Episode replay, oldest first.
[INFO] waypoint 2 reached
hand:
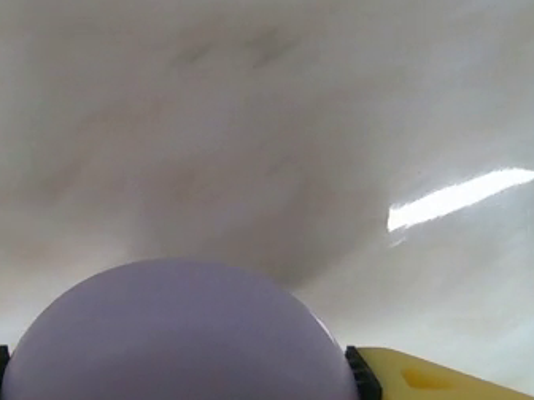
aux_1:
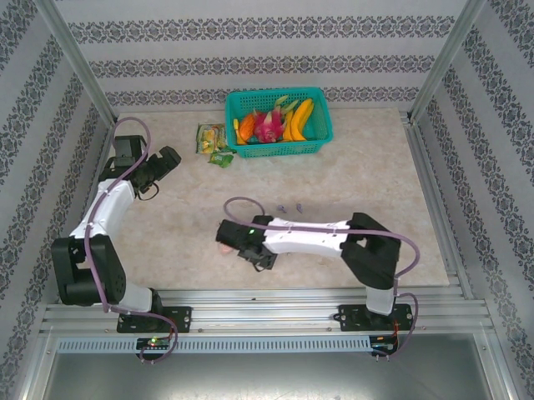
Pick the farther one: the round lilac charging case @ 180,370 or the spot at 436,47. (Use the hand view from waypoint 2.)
My answer is the spot at 436,47.
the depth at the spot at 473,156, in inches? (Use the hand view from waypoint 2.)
4.8 in, roughly.
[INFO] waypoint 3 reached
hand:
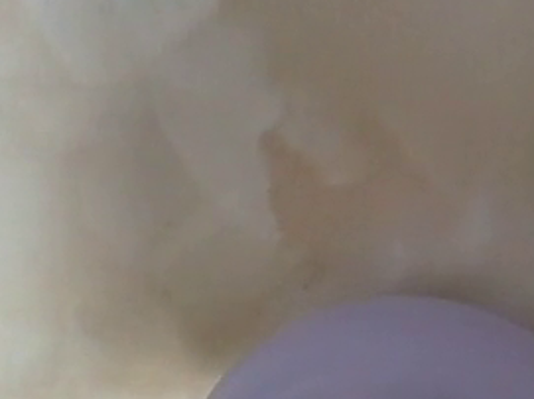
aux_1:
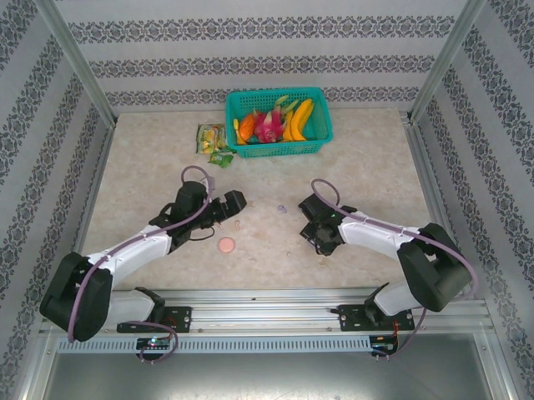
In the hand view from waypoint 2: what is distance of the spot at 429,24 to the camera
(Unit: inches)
Roughly 4.5 in from the viewpoint.
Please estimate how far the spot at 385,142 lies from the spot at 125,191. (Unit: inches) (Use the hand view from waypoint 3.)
Best guess: 1.4 in.
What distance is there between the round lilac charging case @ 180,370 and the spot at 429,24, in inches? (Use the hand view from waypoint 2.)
Close to 3.0 in.
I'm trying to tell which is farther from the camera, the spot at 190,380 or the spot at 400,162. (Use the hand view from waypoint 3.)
The spot at 190,380, by depth.
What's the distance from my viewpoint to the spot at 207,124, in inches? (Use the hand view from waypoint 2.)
About 4.7 in from the camera.
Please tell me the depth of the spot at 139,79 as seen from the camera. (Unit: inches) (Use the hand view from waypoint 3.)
Its depth is about 3.8 in.
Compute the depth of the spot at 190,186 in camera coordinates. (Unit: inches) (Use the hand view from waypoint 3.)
The depth is 3.9 in.
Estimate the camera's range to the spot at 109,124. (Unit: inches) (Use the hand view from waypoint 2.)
The spot at 109,124 sits about 4.6 in away.
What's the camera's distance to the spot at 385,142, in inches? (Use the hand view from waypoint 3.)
Approximately 3.5 in.
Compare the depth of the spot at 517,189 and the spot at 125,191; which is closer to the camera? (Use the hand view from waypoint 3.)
The closer one is the spot at 517,189.
